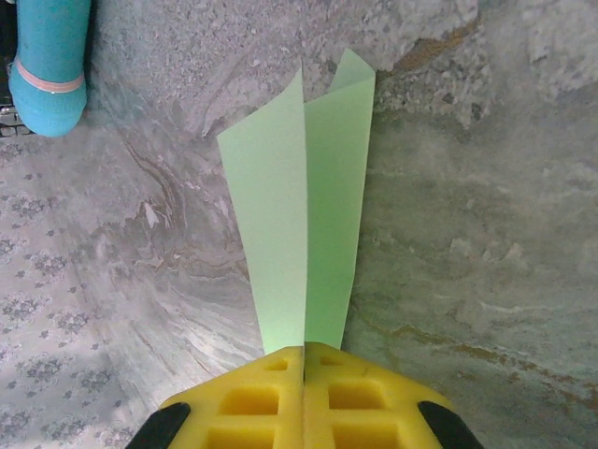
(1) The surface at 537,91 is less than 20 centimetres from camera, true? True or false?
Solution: true
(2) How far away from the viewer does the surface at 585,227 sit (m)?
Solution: 0.066 metres
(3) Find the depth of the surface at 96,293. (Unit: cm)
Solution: 54.8 centimetres
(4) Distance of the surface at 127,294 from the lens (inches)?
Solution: 15.1 inches
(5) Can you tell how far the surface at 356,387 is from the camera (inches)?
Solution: 2.8 inches
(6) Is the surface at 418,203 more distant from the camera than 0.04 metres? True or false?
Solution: true
